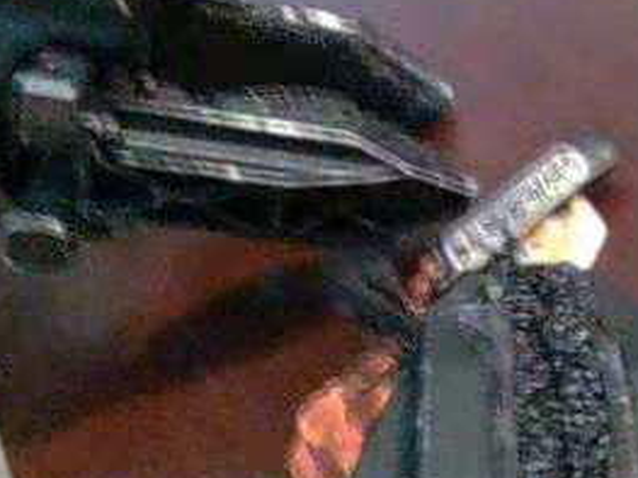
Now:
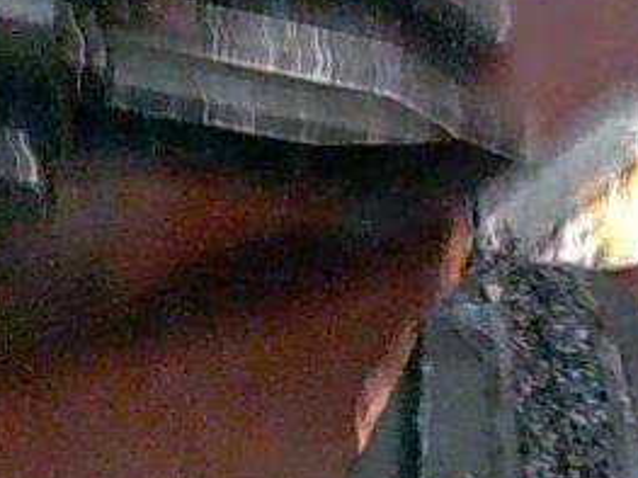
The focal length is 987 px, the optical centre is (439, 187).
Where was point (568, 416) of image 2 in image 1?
on the gripper
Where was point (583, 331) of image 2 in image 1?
on the gripper
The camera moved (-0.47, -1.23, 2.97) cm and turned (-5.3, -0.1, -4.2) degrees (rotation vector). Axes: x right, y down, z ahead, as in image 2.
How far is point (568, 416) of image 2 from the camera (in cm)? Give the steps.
Same point in image 1: it moves with the camera, so can't triangulate
Depth by eye ≈ 7.8 cm
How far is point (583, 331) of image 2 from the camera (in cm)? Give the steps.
Same point in image 1: it moves with the camera, so can't triangulate
Depth by eye ≈ 8.7 cm
